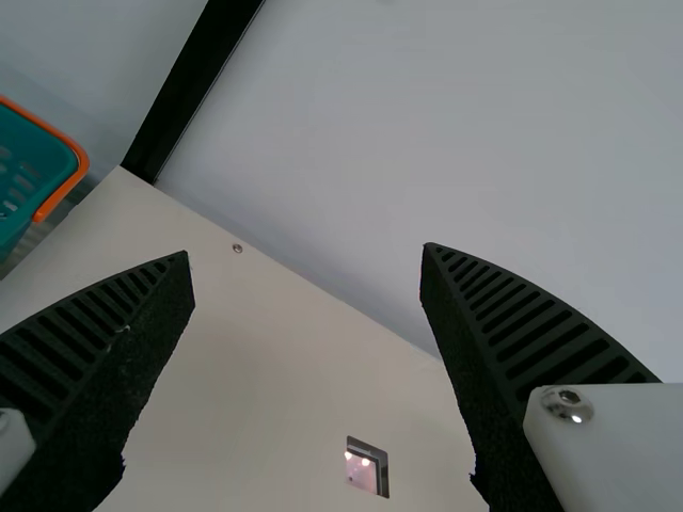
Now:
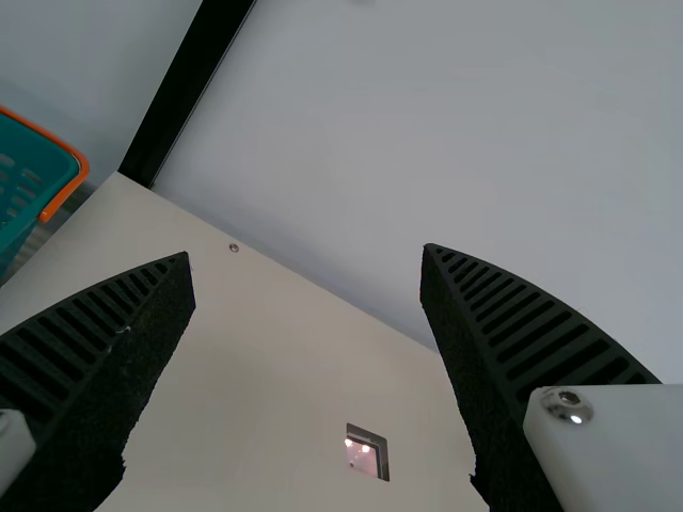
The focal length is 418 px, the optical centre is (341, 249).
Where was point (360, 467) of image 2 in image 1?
[358, 482]
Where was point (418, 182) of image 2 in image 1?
[430, 188]
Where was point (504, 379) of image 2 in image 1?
on the gripper
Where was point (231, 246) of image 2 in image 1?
[234, 247]
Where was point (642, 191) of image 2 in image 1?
[663, 205]
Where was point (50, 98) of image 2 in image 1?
[53, 88]
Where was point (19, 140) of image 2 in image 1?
[18, 131]
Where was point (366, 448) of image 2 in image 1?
[366, 461]
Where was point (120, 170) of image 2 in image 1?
[122, 164]
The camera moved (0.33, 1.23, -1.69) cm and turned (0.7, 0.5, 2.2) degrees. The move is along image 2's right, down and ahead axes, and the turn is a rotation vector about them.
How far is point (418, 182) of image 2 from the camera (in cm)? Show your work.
Same point in image 1: (430, 188)
Lens distortion: small
With the camera's turn undone = (430, 188) rotated by (-0.7, -0.5, -2.2) degrees = (424, 190)
Shift in y = 190 - 182 = 8 px, too small to triangulate
Estimated depth ~ 56.9 cm
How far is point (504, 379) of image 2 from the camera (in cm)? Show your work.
Same point in image 1: it moves with the camera, so can't triangulate
Estimated depth ~ 7.8 cm
